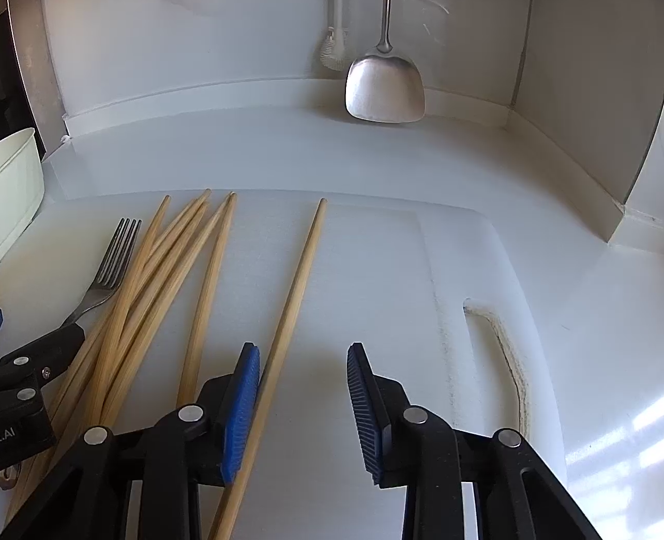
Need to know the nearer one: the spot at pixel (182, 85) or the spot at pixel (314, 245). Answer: The spot at pixel (314, 245), by the look of it.
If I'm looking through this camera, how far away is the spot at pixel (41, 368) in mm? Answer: Roughly 82 millimetres from the viewpoint.
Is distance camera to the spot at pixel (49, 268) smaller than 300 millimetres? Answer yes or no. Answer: yes
